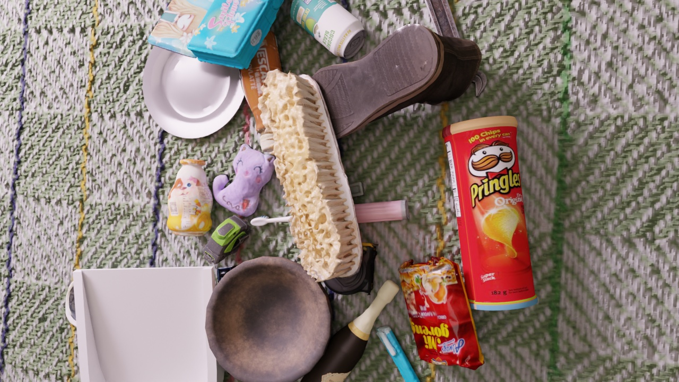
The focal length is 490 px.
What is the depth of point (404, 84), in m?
0.570
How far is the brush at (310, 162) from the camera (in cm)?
60.6
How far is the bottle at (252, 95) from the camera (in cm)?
67.4
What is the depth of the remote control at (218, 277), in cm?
69.5
